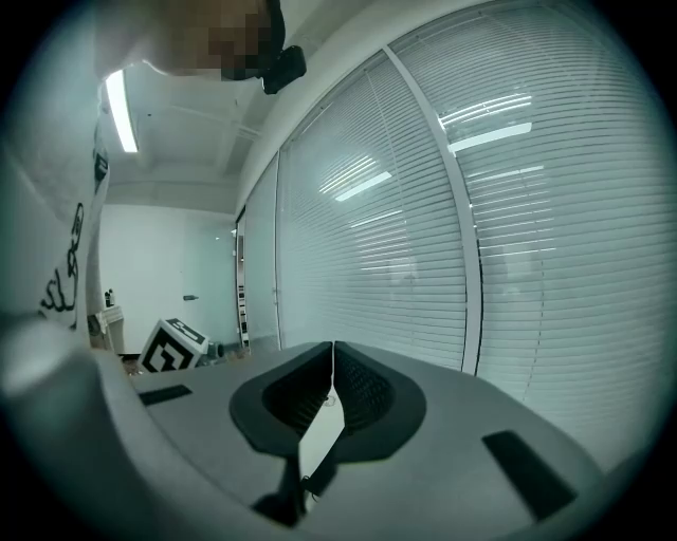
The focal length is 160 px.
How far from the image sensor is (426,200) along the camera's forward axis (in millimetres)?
399

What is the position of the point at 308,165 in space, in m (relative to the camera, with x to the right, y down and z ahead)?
(-0.182, -0.603, 0.834)

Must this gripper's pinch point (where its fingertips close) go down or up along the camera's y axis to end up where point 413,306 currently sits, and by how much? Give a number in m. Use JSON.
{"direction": "down", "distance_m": 0.060}

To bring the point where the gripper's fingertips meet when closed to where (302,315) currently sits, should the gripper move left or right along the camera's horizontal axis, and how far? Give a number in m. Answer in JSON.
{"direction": "left", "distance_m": 0.198}

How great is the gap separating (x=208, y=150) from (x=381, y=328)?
11.697 feet

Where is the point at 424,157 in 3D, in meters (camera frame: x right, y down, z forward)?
(0.255, -0.331, 0.390)

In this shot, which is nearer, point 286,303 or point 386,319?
point 386,319

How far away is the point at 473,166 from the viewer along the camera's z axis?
0.292 meters

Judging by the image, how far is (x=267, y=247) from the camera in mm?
1207

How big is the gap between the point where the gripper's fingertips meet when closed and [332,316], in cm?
58.9

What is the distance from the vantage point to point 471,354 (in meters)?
0.276

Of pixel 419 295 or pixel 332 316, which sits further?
pixel 332 316

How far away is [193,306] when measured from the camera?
1981 millimetres

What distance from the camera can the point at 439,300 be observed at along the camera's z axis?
378 millimetres

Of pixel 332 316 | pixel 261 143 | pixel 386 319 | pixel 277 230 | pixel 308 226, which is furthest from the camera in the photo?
pixel 261 143

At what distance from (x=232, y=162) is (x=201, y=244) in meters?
1.638

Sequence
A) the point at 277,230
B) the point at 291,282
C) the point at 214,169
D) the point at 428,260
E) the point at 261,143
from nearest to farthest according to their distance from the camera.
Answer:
the point at 428,260 < the point at 291,282 < the point at 277,230 < the point at 261,143 < the point at 214,169

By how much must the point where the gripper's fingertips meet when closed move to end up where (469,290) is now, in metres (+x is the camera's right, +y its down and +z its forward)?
(0.292, -0.004, 0.187)

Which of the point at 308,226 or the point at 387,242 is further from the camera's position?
the point at 308,226

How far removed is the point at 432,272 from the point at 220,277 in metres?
2.972

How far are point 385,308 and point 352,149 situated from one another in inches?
25.75

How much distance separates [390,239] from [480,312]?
0.318 meters

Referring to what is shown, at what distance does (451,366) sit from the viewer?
0.339 meters

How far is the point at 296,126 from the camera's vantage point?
936 mm

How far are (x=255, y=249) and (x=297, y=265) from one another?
0.840 m

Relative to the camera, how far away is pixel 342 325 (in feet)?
2.072

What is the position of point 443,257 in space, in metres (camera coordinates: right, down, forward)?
(0.272, -0.028, 0.373)
